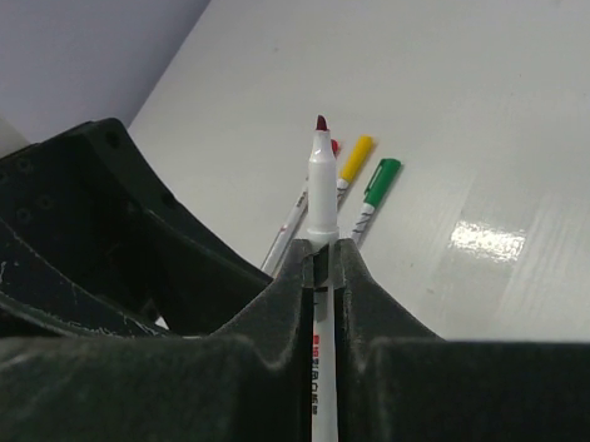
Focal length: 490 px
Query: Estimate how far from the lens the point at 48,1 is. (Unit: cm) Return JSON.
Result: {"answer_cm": 63.3}
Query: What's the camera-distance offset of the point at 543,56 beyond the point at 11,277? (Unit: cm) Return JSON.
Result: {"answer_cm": 19.0}
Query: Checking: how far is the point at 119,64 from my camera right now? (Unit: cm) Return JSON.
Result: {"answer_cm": 71.2}
